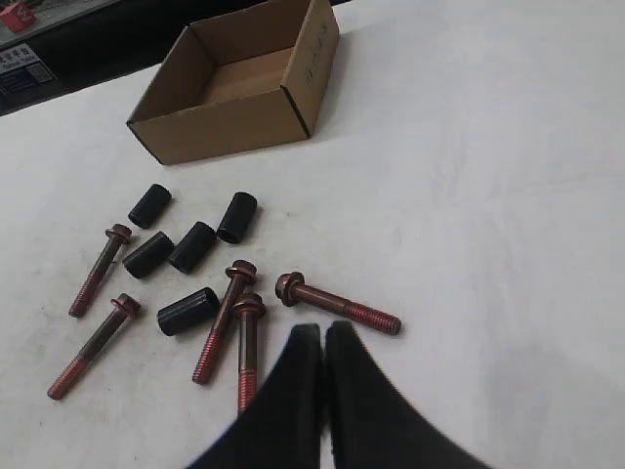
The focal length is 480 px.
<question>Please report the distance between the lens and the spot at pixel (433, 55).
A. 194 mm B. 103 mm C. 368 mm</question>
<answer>C</answer>
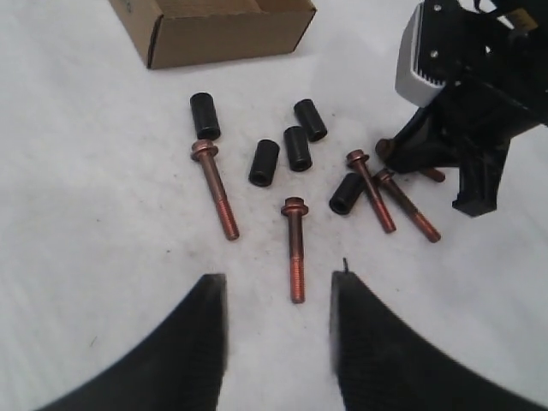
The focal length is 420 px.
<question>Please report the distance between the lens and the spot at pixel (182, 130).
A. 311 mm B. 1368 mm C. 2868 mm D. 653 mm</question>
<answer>A</answer>
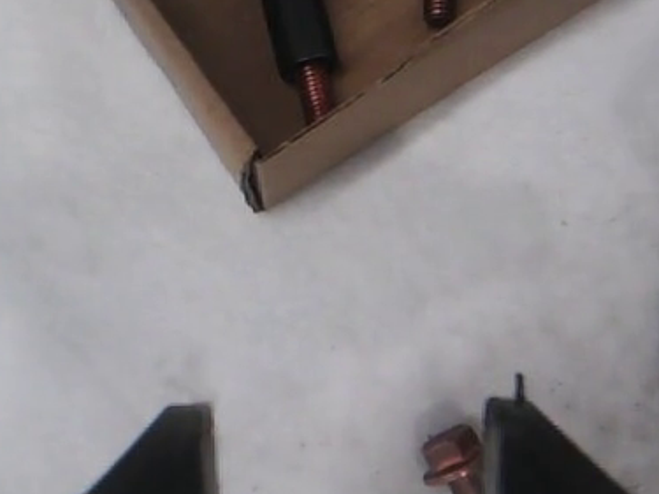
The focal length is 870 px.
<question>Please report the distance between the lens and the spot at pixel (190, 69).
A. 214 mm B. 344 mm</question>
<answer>A</answer>
